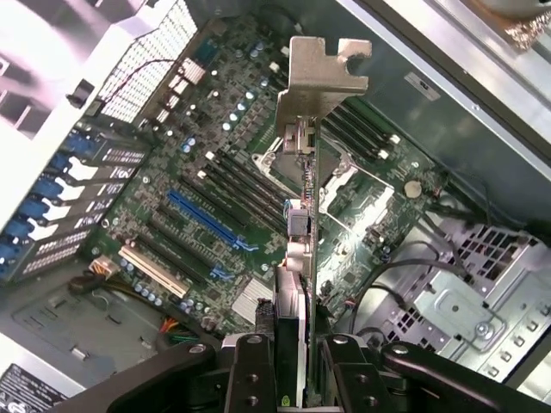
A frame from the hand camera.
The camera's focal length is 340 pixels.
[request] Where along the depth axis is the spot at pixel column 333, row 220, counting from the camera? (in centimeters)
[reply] 38.1cm
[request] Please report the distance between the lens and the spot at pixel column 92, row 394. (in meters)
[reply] 0.078m
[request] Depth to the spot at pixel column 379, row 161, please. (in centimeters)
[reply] 37.2cm
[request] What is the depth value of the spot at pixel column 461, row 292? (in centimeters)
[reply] 31.2cm
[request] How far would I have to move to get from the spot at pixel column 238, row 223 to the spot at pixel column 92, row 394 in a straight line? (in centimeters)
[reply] 29.7cm
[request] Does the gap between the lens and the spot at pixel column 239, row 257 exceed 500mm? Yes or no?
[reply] no
